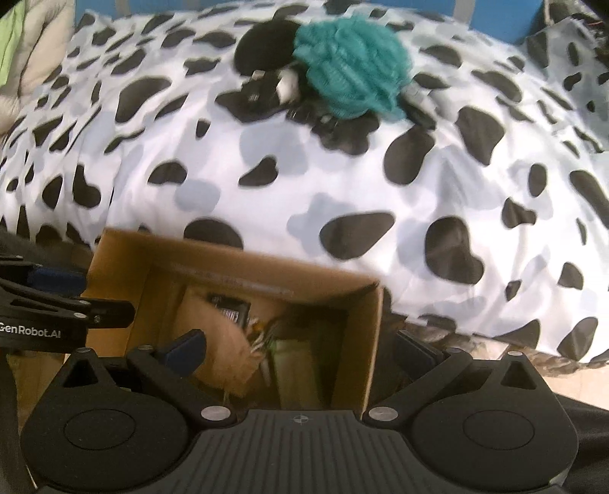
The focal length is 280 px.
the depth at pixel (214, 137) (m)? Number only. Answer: 0.270
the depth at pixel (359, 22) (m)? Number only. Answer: 0.204
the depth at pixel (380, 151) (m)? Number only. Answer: 0.255
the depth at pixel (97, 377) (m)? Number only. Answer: 0.060
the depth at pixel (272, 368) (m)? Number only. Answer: 0.315
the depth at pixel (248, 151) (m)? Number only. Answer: 0.267
